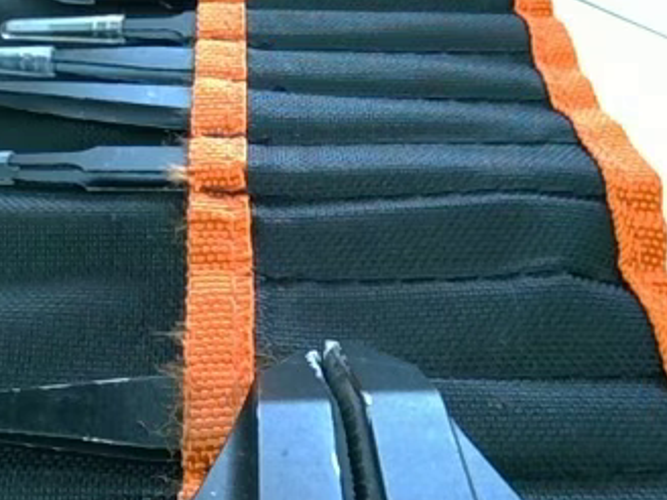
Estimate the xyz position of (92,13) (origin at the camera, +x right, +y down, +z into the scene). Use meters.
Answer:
(-0.053, -0.052, 0.175)

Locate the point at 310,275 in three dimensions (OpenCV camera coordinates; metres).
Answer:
(-0.004, 0.004, 0.125)

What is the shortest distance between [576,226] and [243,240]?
5.2 cm

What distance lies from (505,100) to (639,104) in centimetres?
3.1

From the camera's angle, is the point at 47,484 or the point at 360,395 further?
the point at 47,484

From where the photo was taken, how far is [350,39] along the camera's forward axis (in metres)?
0.177

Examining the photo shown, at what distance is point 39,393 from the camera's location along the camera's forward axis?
10.4 centimetres

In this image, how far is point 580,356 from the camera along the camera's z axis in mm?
119

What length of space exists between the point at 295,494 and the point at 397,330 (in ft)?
0.186

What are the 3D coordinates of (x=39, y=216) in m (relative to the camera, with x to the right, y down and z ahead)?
(-0.049, -0.006, 0.128)

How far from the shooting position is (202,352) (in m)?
0.112

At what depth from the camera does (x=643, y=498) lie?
0.107m

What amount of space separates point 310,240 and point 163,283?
2.4 centimetres

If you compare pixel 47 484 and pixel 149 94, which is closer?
pixel 47 484

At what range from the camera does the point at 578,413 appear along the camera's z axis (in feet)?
0.368

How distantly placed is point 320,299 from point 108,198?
0.133ft

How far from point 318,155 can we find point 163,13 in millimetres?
61

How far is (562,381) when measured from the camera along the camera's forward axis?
117mm

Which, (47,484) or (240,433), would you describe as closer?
(240,433)

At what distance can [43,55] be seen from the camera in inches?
6.13

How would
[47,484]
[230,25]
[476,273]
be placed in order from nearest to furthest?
[47,484] → [476,273] → [230,25]

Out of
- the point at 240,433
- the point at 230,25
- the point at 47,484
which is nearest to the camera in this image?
the point at 240,433

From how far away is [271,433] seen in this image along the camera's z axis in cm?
7.2
